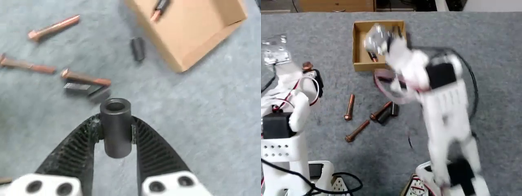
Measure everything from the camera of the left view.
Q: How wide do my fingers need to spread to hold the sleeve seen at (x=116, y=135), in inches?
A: 0.7
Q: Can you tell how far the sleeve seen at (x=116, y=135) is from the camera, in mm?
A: 119
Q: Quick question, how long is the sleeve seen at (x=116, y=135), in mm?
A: 42
